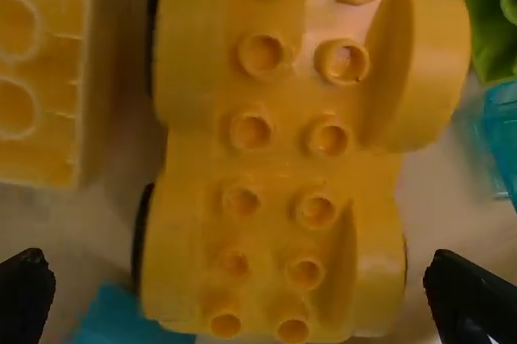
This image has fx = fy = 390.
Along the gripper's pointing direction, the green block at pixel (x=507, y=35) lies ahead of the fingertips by 0.02 meters.
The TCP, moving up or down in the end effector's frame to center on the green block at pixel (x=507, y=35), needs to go 0.05 meters up.
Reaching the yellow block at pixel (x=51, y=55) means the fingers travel 0.04 meters to the left, 0.05 meters up and 0.01 meters forward.
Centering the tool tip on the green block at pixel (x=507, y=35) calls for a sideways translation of 0.06 meters to the right.
